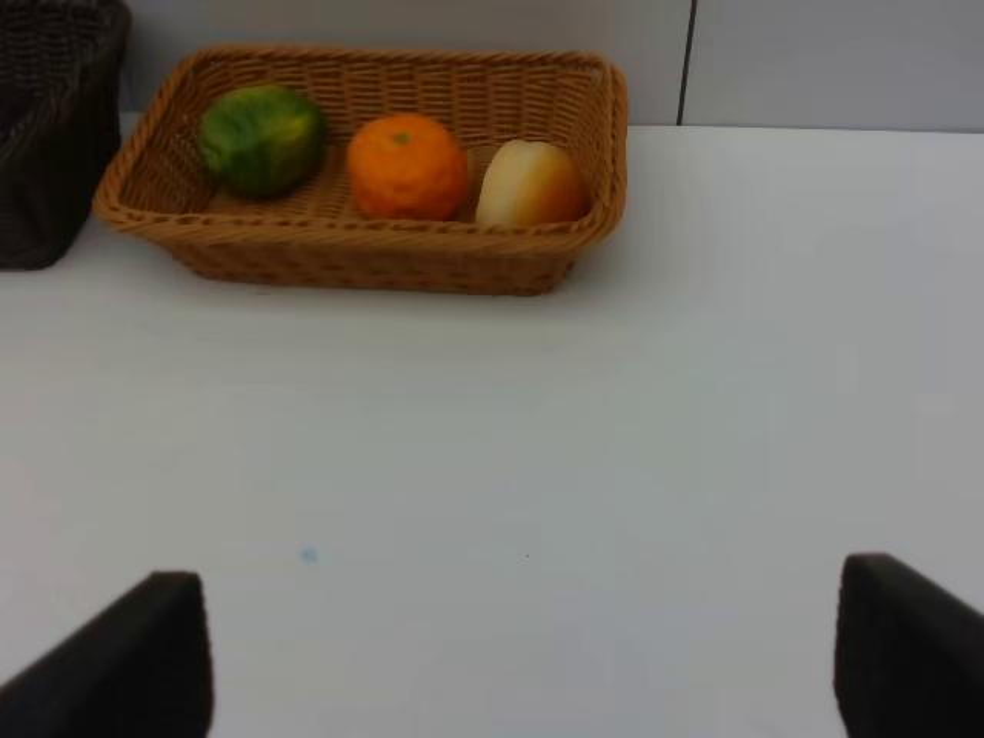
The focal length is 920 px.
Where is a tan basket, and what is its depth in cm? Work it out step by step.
Position in the image: (371, 254)
Endpoints: (110, 164), (627, 175)
Apparent size = √((627 - 110)² + (175 - 164)²) = 517 px
Real size ≈ 29.7 cm
Distance from the camera = focal length × real size / apparent size = 920 × 29.7 / 517 = 52.9 cm
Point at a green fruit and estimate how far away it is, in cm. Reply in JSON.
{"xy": [263, 139], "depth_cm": 56.4}
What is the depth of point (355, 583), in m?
0.425
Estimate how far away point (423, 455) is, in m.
0.474
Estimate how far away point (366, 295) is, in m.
0.560
